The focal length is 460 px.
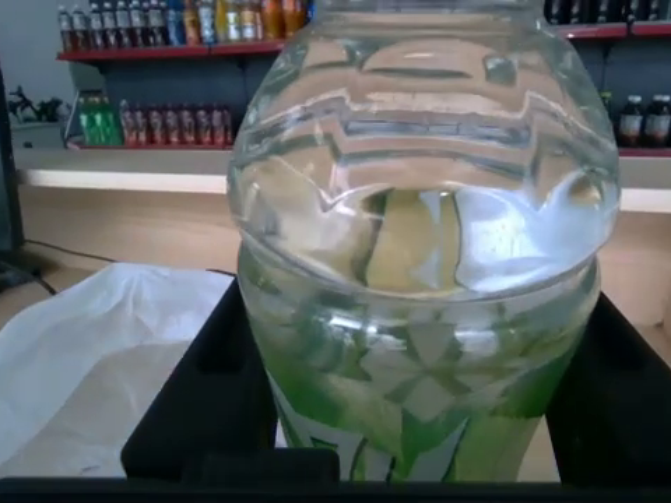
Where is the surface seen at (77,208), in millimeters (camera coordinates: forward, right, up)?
(675, -364, 60)

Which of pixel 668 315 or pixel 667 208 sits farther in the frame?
pixel 668 315

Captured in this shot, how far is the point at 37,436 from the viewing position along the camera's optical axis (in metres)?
0.37

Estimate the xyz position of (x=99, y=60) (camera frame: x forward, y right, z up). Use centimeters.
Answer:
(191.8, -94.7, 77.1)

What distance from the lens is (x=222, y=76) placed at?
1.94 meters

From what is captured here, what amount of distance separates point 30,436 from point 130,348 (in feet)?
0.33

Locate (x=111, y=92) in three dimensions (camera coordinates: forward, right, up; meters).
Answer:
(2.044, -0.963, 0.684)

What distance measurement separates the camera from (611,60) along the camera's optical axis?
1570 mm

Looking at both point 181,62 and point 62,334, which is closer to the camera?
point 62,334

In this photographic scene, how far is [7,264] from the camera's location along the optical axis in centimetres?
69.5

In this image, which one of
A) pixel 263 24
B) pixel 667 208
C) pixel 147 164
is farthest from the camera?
pixel 263 24

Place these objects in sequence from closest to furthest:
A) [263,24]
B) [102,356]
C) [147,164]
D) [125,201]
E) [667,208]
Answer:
[667,208] → [102,356] → [147,164] → [125,201] → [263,24]

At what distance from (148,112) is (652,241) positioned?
6.128 ft

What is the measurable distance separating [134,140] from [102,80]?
340mm

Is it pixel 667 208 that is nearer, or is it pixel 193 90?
pixel 667 208

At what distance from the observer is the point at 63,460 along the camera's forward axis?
1.162ft

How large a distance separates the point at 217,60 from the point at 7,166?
5.121 ft

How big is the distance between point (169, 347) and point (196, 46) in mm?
1659

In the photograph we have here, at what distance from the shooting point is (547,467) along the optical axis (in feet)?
1.06

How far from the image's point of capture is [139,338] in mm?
436

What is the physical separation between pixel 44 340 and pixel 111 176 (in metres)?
0.20

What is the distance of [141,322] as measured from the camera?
42.8cm

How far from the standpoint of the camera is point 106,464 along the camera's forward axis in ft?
1.16
